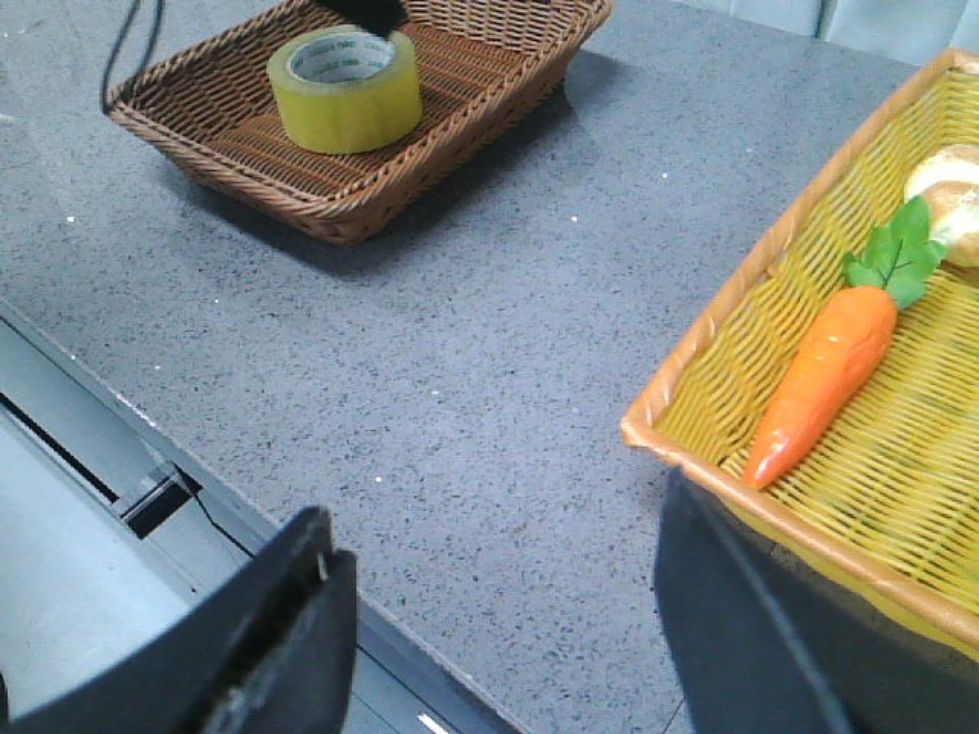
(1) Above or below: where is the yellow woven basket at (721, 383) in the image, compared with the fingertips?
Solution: Above.
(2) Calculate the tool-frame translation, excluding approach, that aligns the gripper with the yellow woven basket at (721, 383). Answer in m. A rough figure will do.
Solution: right 0.11 / down 0.07
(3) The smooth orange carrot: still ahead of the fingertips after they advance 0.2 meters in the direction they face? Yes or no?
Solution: Yes.
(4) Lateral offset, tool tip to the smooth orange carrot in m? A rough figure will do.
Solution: right 0.17
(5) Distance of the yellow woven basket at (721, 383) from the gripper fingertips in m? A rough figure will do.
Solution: 0.28
